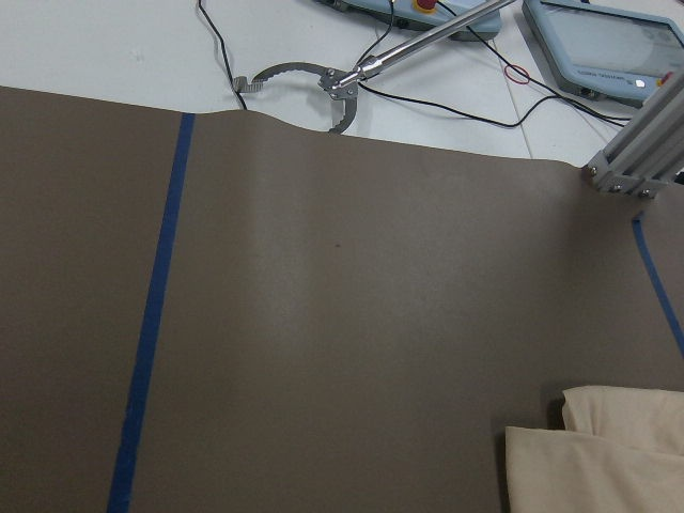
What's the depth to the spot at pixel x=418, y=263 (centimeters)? 37.4 centimeters
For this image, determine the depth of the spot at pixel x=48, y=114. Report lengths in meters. 0.368 meters
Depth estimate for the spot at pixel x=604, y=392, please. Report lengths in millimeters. 341 millimeters
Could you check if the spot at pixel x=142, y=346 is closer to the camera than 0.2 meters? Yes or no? no
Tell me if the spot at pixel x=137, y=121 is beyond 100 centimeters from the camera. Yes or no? no
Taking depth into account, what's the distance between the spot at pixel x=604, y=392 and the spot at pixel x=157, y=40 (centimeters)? 59.4 centimeters
